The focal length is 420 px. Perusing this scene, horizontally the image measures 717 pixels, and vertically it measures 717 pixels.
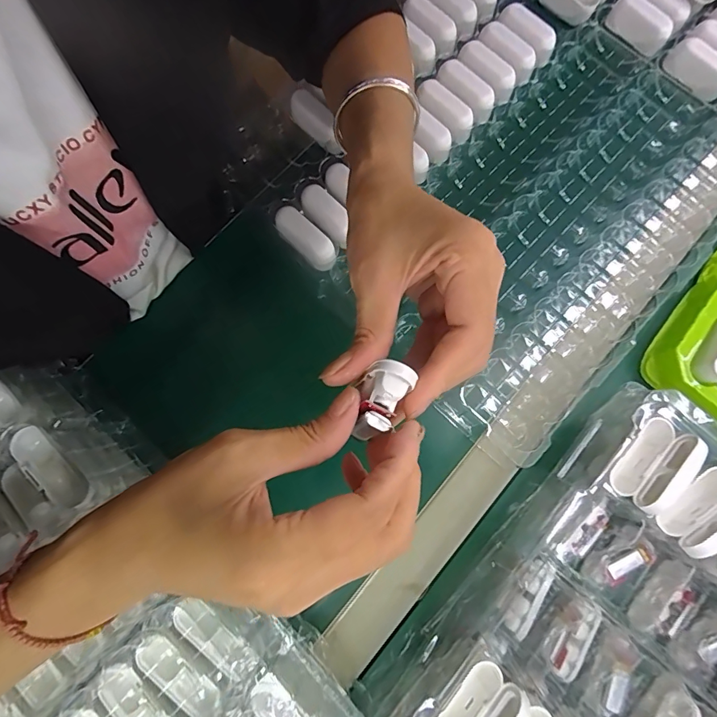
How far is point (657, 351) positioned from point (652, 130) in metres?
0.227

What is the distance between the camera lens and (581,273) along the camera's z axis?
38.6 cm

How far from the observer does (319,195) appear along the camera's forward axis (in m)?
0.371

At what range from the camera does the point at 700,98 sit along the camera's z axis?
16.48 inches

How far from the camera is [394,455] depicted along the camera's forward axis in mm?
168

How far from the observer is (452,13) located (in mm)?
412

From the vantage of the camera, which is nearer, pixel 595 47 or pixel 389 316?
pixel 389 316

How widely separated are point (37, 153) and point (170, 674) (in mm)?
313

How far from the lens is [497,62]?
401 mm

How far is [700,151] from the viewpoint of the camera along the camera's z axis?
16.23 inches

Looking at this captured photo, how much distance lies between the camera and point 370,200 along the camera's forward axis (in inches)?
8.29

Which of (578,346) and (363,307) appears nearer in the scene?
(363,307)

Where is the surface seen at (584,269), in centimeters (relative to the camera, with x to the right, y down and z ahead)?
(20.8, -8.2, 38.7)

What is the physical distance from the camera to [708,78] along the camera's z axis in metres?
0.411

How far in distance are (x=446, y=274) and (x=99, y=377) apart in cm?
29.8

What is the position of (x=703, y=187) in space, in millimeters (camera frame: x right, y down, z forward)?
(336, -167, 409)

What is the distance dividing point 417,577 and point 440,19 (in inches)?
20.25

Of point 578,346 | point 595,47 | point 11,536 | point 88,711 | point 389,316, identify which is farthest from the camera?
point 595,47

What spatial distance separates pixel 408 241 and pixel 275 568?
0.145 m

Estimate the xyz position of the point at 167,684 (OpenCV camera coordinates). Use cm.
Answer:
(-12.3, 21.0, 27.1)

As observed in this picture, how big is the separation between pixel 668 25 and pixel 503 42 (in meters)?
0.167

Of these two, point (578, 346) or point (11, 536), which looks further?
point (578, 346)

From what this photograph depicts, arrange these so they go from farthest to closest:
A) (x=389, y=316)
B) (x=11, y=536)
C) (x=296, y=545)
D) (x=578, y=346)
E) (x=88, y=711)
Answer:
(x=578, y=346)
(x=11, y=536)
(x=88, y=711)
(x=389, y=316)
(x=296, y=545)
